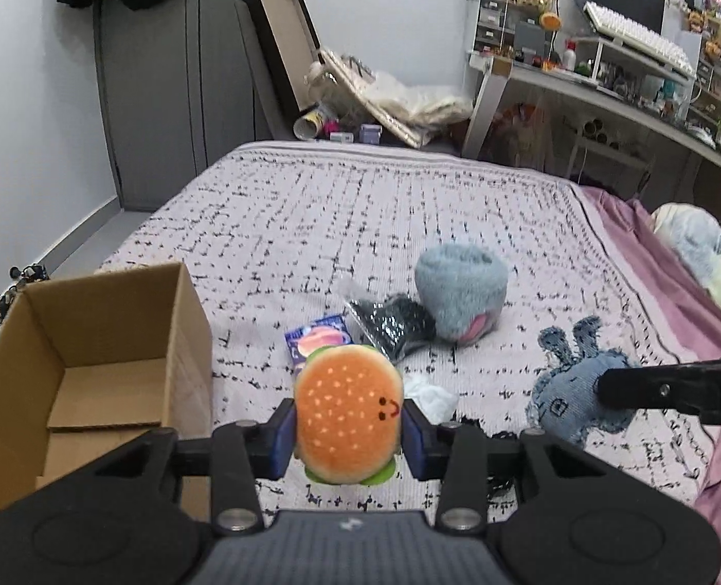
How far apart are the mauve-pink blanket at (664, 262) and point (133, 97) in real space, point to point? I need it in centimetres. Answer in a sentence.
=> I get 169.9 cm.
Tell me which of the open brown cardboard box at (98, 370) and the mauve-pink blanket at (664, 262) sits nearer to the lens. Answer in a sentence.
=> The open brown cardboard box is closer to the camera.
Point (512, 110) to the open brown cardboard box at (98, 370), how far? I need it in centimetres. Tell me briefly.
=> approx 112.7 cm
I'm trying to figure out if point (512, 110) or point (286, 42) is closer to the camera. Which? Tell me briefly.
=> Point (286, 42), by the look of it.
